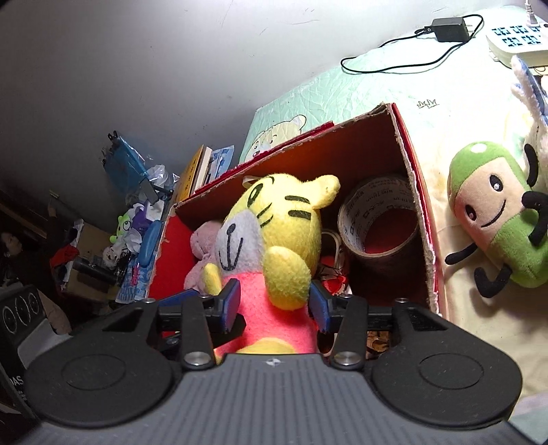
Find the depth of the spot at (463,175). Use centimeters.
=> 15.6
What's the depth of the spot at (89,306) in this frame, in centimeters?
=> 98.5
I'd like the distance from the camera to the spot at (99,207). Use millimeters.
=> 1246
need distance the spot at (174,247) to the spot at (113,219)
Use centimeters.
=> 134.6
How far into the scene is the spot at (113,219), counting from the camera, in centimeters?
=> 134.8
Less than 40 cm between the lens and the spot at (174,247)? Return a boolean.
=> true
